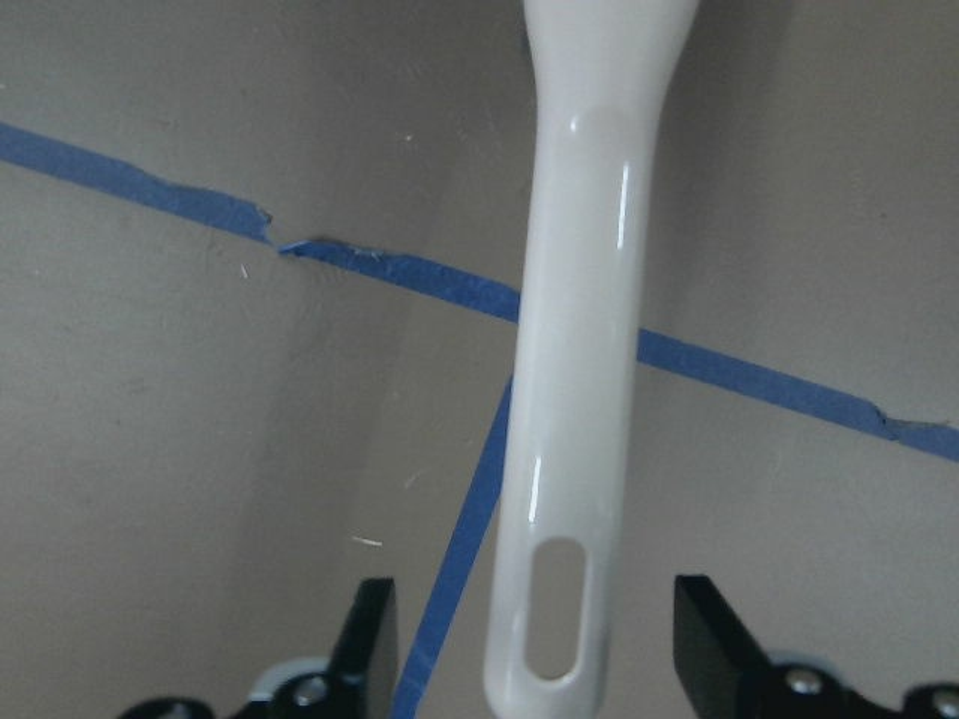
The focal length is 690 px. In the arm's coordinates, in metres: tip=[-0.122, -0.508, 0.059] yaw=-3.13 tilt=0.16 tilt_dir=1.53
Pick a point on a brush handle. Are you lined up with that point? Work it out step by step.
Brush handle: at (604, 53)
Where the gripper would land: (535, 615)
Gap right in the image ≈ 0.013 m
Gap up in the image ≈ 0.121 m
Image right, in the arm's axes = (cos(yaw), sin(yaw)) = (cos(-3.13), sin(-3.13)) = (-1.000, -0.012)
Image up, in the arm's axes = (-sin(yaw), cos(yaw)) = (0.012, -1.000)
Move = gap right × image right + gap up × image up = 0.013 × (-1.000, -0.012) + 0.121 × (0.012, -1.000) = (-0.012, -0.121) m
New position = tip + move = (-0.122, -0.508) + (-0.012, -0.121) = (-0.134, -0.629) m
Distance to move = √((-0.012)² + (-0.121)²) = 0.122 m
Lined up (within 0.02 m)? 0.122 ≥ 0.02, so no
